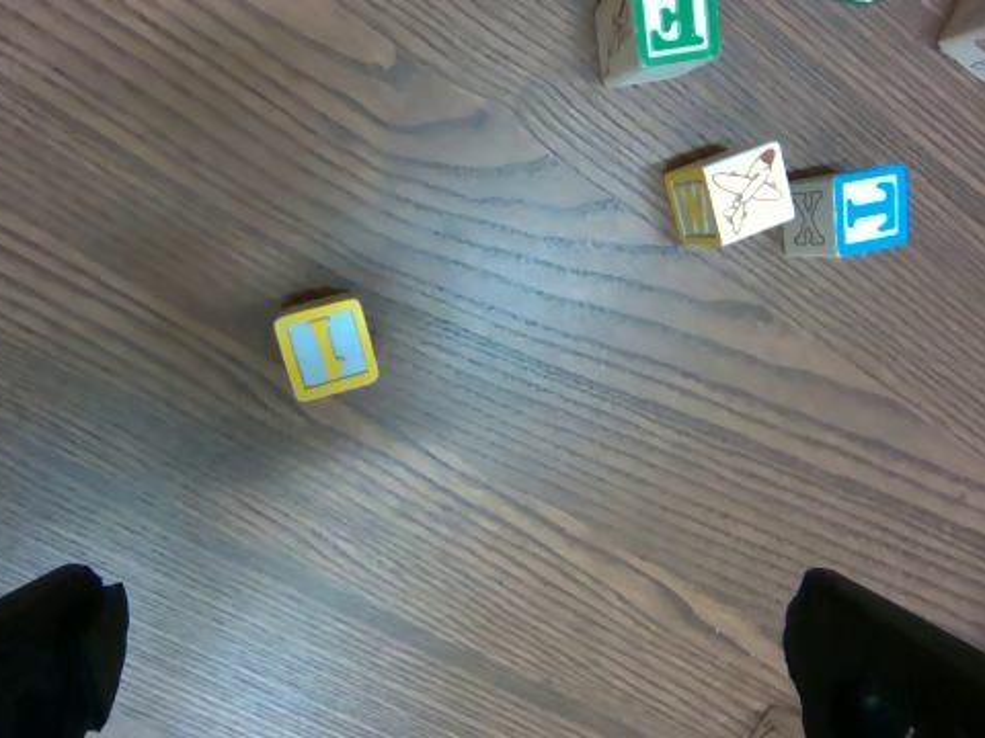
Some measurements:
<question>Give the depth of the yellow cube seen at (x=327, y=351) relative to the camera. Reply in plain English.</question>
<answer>The estimated depth of the yellow cube seen at (x=327, y=351) from the camera is 0.23m.</answer>
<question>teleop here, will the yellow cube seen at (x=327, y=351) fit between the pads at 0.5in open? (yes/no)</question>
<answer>no</answer>
